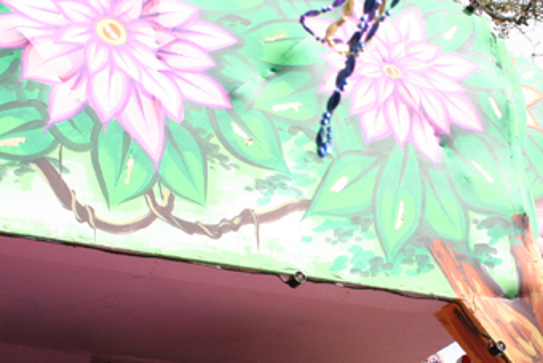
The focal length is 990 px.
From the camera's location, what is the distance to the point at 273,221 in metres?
3.58

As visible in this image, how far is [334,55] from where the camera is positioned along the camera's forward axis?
4.06 meters

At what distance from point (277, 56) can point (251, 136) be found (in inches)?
15.9

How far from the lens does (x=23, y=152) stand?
3.31 m

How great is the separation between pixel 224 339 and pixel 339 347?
0.54m

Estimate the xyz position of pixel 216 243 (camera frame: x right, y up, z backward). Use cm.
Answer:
(-19, -22, -344)

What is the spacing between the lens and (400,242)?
3771 millimetres

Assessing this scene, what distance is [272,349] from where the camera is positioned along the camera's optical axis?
4.66 meters

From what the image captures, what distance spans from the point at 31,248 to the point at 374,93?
4.94ft

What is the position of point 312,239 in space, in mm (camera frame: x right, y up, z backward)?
(149, -210, -3618)

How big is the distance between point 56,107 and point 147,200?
1.41 feet

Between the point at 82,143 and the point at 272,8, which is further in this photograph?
the point at 272,8

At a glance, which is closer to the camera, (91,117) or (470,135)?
(91,117)

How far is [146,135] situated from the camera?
3.52m

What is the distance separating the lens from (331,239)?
3655 millimetres

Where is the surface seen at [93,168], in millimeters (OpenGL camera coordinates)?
(-584, 39, -3379)

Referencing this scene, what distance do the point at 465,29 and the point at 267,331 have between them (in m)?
1.65

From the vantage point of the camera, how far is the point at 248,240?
3506mm

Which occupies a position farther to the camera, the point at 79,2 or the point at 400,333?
the point at 400,333

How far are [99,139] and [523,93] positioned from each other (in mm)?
2366

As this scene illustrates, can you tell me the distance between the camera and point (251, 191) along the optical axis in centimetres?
359
